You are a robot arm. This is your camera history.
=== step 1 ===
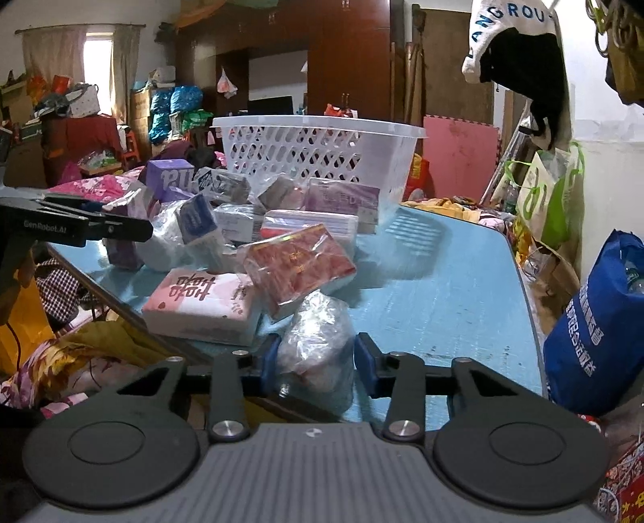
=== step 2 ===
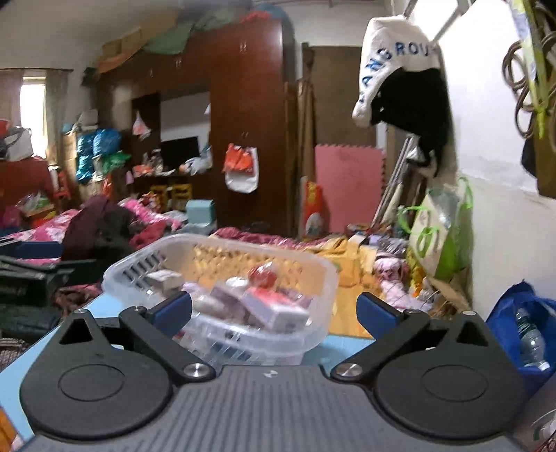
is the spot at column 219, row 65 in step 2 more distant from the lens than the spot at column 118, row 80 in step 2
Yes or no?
No.

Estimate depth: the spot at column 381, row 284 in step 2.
0.90 m.

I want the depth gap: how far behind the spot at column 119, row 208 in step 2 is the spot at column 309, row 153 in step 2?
1.44 m.

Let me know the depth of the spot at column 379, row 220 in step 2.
1.78 m.

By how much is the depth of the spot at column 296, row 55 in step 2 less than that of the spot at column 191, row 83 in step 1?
0.48 m.

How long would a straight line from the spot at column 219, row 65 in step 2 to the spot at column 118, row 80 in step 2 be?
1.56 m.

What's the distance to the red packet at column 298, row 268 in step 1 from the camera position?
0.18 m.

